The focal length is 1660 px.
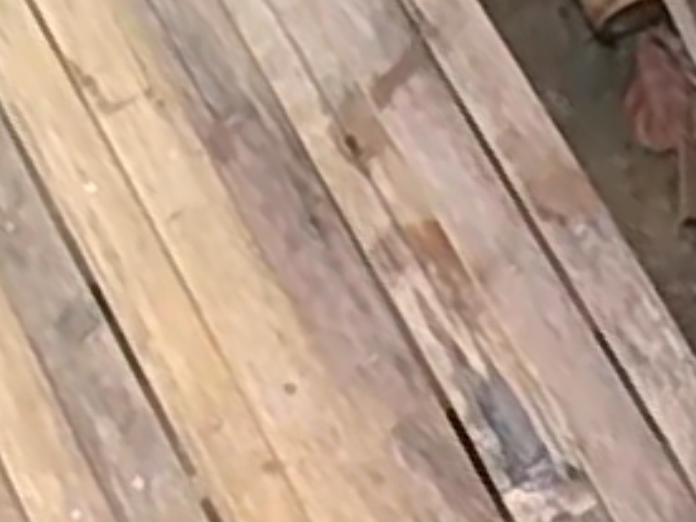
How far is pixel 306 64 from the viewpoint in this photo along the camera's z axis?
62.0 cm

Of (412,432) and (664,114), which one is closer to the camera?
(412,432)

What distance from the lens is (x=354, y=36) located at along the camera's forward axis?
62.1 centimetres

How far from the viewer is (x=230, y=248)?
60.4 cm

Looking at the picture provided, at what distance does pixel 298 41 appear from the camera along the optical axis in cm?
62.3

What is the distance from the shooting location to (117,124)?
0.620 m

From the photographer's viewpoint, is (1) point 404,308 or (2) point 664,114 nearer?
(1) point 404,308

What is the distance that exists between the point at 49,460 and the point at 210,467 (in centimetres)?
5.6

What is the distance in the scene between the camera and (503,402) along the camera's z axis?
0.579 metres

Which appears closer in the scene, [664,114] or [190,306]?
[190,306]

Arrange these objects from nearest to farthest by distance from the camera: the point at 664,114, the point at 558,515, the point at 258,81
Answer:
1. the point at 558,515
2. the point at 258,81
3. the point at 664,114

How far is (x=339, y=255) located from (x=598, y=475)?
12.2cm

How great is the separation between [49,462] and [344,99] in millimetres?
167

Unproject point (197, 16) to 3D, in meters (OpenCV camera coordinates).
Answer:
(-0.056, -0.092, 0.629)

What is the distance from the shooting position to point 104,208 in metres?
0.611

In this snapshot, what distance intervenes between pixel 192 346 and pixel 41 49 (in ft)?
0.425

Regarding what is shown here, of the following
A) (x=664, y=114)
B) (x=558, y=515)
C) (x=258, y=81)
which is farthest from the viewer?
(x=664, y=114)

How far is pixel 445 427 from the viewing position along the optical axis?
22.81 inches

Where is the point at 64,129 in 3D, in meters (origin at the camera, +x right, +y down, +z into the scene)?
(-0.104, -0.048, 0.621)

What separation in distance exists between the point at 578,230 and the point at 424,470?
4.07 inches

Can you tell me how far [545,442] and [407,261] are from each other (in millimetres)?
82

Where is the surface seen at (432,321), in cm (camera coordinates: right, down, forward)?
(3.0, 2.2, 58.9)

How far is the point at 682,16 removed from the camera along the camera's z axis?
3.555 feet
